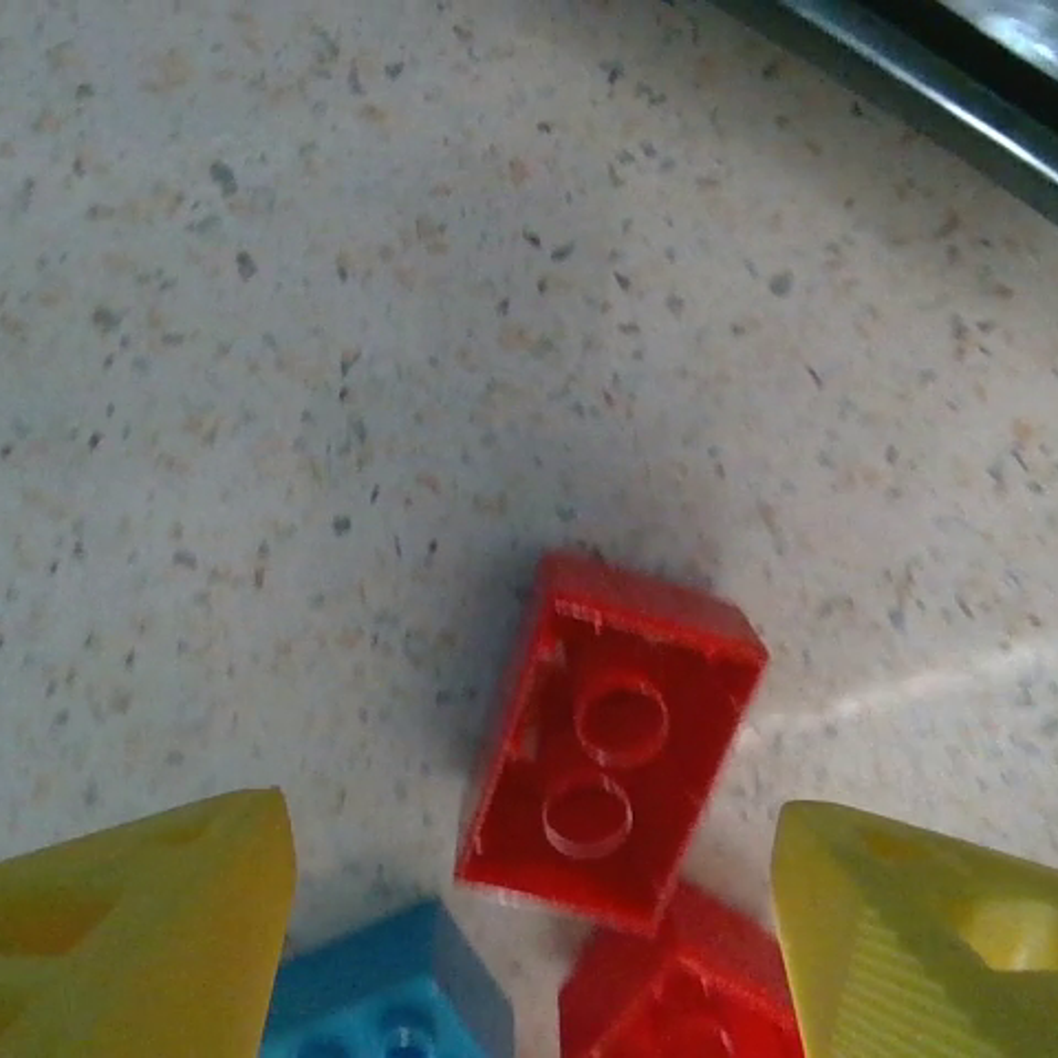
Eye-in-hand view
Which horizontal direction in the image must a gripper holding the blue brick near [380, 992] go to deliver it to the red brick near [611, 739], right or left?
Right
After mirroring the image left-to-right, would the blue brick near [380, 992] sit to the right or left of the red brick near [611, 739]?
Right
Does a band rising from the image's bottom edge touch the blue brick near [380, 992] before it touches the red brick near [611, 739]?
Yes
